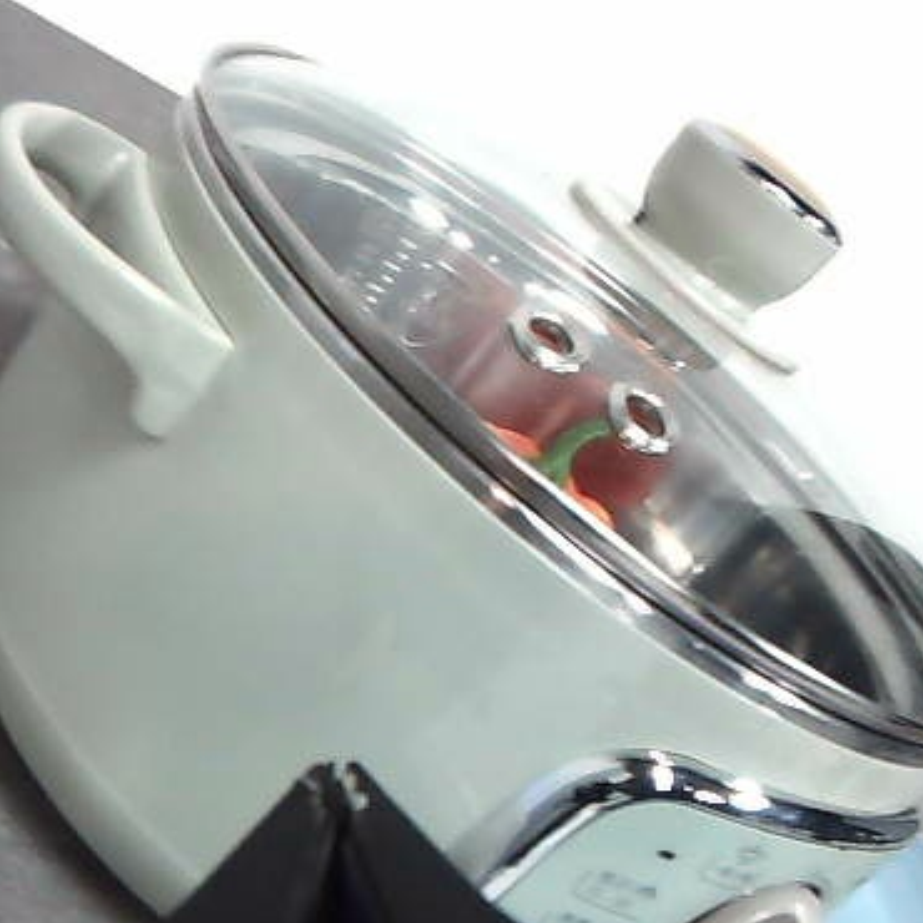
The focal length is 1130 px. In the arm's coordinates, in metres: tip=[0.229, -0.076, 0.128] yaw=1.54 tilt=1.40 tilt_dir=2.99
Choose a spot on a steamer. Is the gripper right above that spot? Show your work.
Steamer: at (270, 599)
Going straight down, the gripper lands: below the picture
Gap right in the picture ≈ 0.001 m
Gap up in the picture ≈ 0.082 m
Picture right, in the arm's axes = (cos(yaw), sin(yaw)) = (cos(1.54), sin(1.54)) = (0.031, 1.000)
Picture up, in the arm's axes = (-sin(yaw), cos(yaw)) = (-1.000, 0.031)
Move = gap right × picture right + gap up × picture up = 0.001 × (0.031, 1.000) + 0.082 × (-1.000, 0.031) = (-0.082, 0.004) m
Goal = tip + move = (0.229, -0.076) + (-0.082, 0.004) = (0.147, -0.072) m
Length of the move = √((-0.082)² + 0.004²) = 0.082 m
Lined up (within 0.02 m)? 0.082 ≥ 0.02, so no
